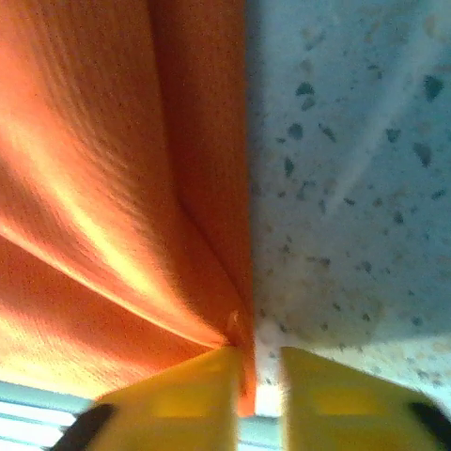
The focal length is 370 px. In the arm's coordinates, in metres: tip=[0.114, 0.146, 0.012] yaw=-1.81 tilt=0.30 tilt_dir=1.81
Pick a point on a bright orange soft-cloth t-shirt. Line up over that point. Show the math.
Bright orange soft-cloth t-shirt: at (101, 248)
Going straight down, the gripper lands at: (263, 351)
Offset right in the picture ≈ -0.031 m
Offset up in the picture ≈ 0.037 m
Picture right, in the arm's axes = (cos(yaw), sin(yaw)) = (cos(-1.81), sin(-1.81)) = (-0.237, -0.972)
Picture up, in the arm's axes = (-sin(yaw), cos(yaw)) = (0.972, -0.237)
Move = offset right × picture right + offset up × picture up = -0.031 × (-0.237, -0.972) + 0.037 × (0.972, -0.237) = (0.043, 0.021) m
Goal = tip + move = (0.114, 0.146) + (0.043, 0.021) = (0.157, 0.167) m
Distance to move = √(0.043² + 0.021²) = 0.048 m
Lined up before moving (within 0.02 m)? 0.048 ≥ 0.02, so no
